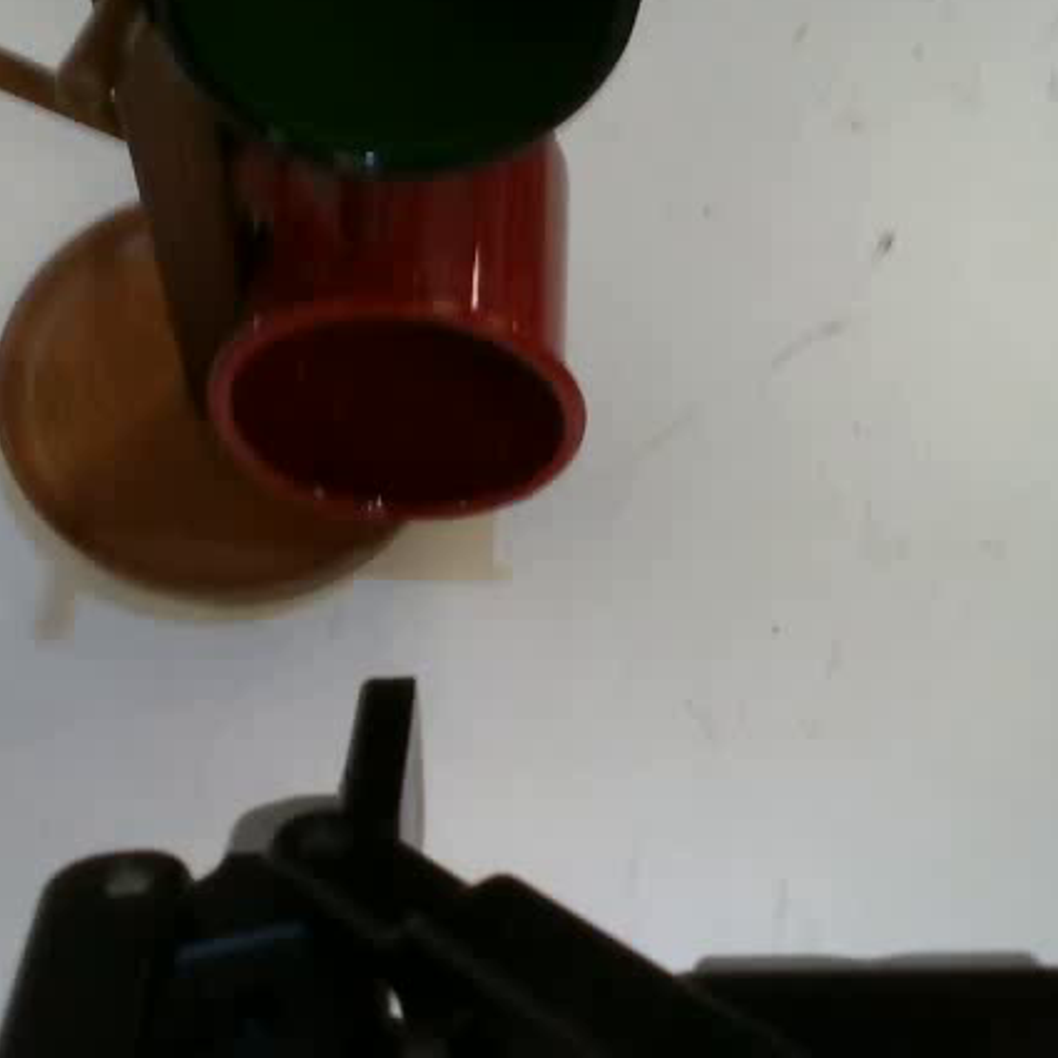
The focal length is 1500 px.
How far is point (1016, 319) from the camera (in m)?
0.51
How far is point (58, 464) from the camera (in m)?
0.47
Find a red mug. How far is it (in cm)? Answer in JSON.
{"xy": [392, 384], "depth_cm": 44.8}
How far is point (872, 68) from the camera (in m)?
0.56
